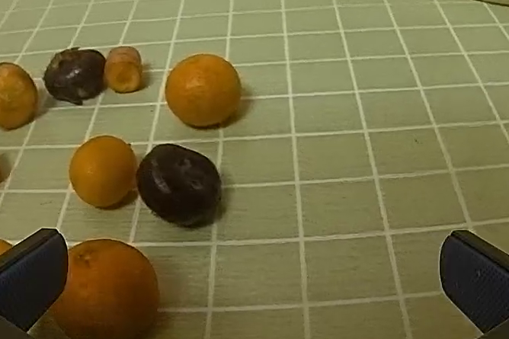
[request] how far the dark fruit at <177, 181> from the small orange at <203, 88>
No need to be exact.
[reply] Approx. 64 millimetres
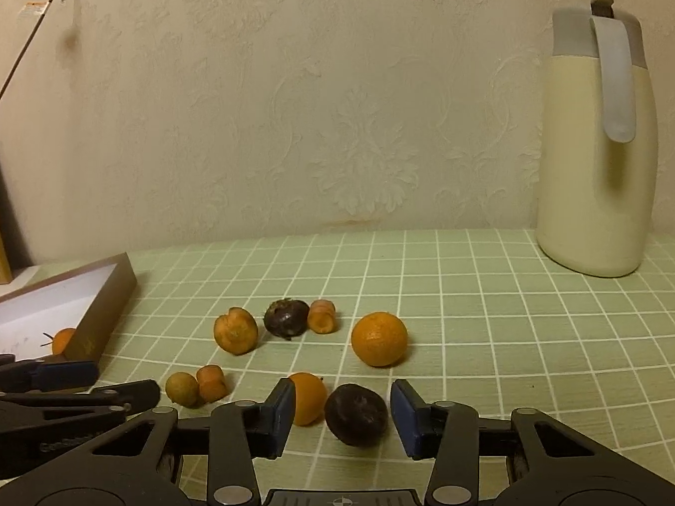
[request] how far the orange fruit at <380, 339> from the cream thermos jug at <585, 238>
No need to be exact.
[reply] Approx. 230 millimetres
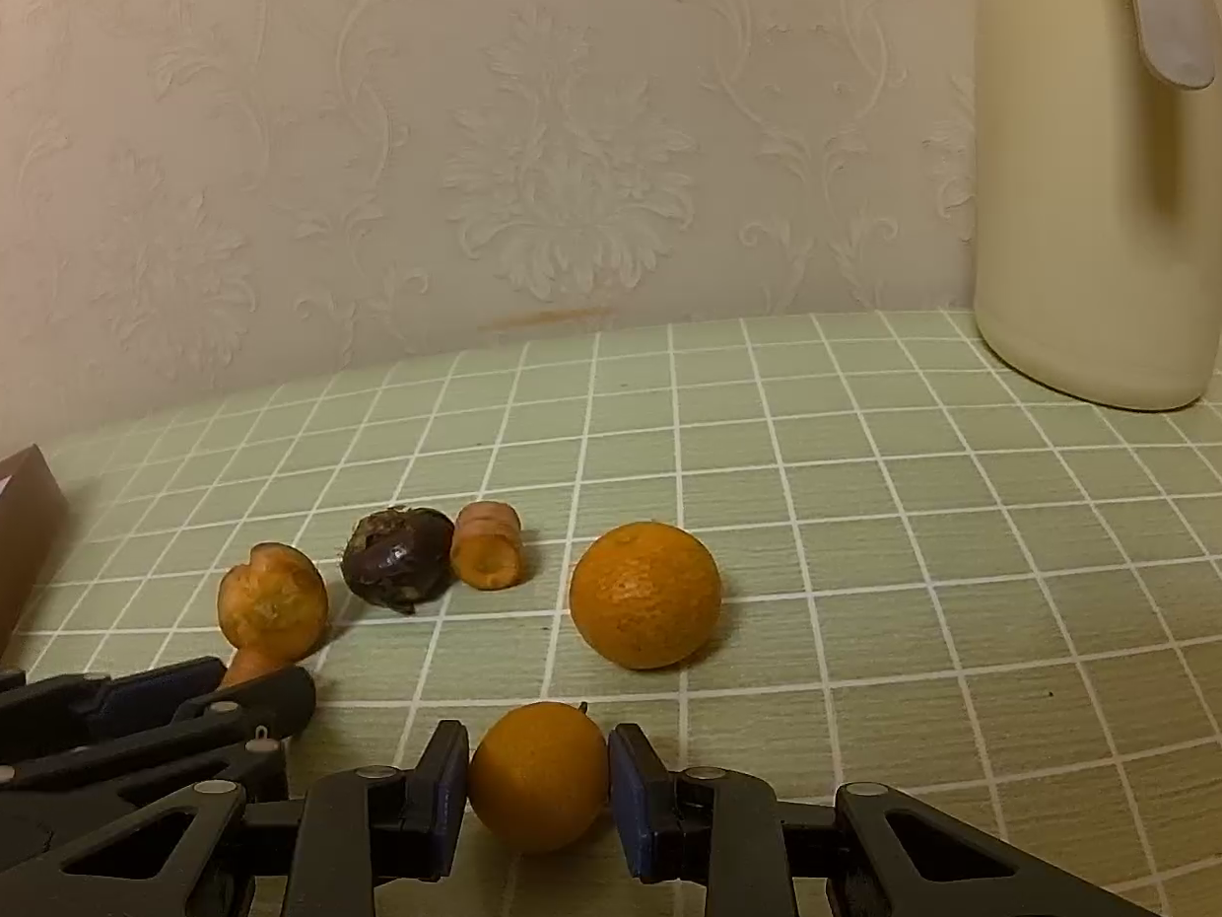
[request] how far the orange fruit at <646, 588> from the dark fruit at <400, 552>
No need to be exact.
[reply] Approx. 86 millimetres
